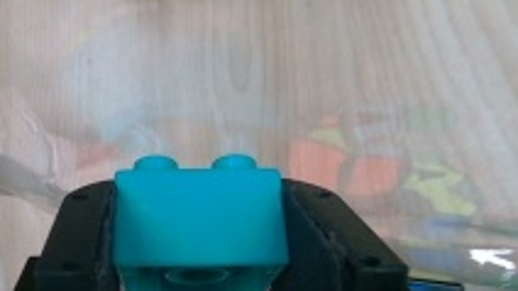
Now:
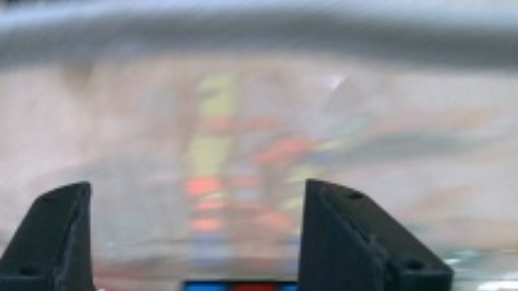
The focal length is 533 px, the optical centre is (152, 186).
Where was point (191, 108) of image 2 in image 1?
[281, 46]
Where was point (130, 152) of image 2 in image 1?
[202, 95]
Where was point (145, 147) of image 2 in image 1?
[220, 90]
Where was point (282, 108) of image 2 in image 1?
[394, 55]
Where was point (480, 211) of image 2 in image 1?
out of view
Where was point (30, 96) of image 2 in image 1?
[86, 16]
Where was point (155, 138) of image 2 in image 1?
[233, 79]
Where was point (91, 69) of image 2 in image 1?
out of view
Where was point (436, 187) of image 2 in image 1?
out of view
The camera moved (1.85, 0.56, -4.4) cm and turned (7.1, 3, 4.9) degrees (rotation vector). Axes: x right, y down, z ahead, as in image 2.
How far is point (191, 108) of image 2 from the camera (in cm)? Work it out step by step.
Same point in image 1: (281, 46)
Lens distortion: small
With the camera's turn undone = (281, 46) rotated by (-7.1, -3, -4.9) degrees = (240, 107)
Disparity in x = 240 - 191 = 49 px
Pixels from centre = 240 - 152 = 88 px
Depth = (focal length * move right - pixels from centre * move ahead) / disparity = (533 * 1.85 - 88 * (-4.4)) / 49 = (986.05 - (-387.2)) / 49 = 1373.25 / 49 = 28.0 cm
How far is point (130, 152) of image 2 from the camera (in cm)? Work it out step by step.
Same point in image 1: (202, 95)
Lens distortion: small
With the camera's turn undone = (202, 95) rotated by (-7.1, -3, -4.9) degrees = (168, 159)
Disparity in x = 168 - 130 = 38 px
Pixels from centre = 168 - 152 = 16 px
Depth = (focal length * move right - pixels from centre * move ahead) / disparity = (533 * 1.85 - 16 * (-4.4)) / 38 = (986.05 - (-70.4)) / 38 = 1056.45 / 38 = 27.8 cm
